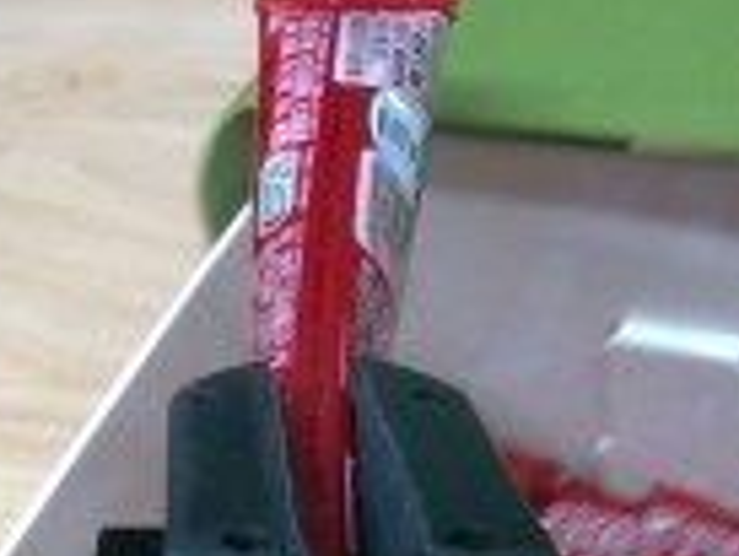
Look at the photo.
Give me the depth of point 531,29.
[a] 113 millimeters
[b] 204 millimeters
[b] 204 millimeters
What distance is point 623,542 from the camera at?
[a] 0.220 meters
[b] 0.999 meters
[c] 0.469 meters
[a] 0.220 meters
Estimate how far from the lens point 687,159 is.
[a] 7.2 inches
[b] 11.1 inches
[a] 7.2 inches
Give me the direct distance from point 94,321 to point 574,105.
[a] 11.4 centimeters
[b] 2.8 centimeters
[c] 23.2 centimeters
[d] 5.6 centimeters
[c] 23.2 centimeters
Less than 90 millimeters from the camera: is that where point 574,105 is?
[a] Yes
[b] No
[b] No
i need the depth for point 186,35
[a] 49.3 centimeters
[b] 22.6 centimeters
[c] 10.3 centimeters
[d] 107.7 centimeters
[a] 49.3 centimeters
